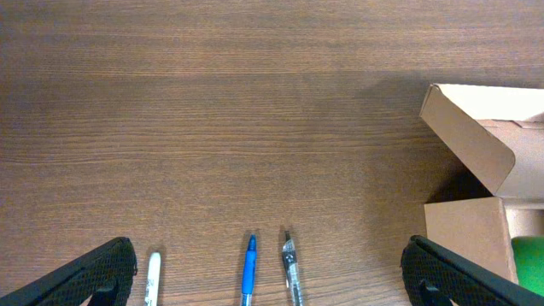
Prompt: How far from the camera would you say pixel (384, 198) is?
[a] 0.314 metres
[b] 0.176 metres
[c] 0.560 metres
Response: a

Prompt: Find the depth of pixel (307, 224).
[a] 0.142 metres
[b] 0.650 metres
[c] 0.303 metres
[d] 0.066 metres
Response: c

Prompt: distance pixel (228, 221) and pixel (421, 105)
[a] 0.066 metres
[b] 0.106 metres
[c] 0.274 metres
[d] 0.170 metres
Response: c

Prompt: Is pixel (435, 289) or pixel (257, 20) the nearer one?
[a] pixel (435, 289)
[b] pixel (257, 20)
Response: a

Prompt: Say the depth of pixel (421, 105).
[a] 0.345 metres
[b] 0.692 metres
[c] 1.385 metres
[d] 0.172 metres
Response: a

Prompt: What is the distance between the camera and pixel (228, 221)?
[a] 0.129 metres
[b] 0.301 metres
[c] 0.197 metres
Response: b

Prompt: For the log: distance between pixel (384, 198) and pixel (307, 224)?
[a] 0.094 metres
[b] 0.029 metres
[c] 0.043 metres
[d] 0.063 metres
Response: a

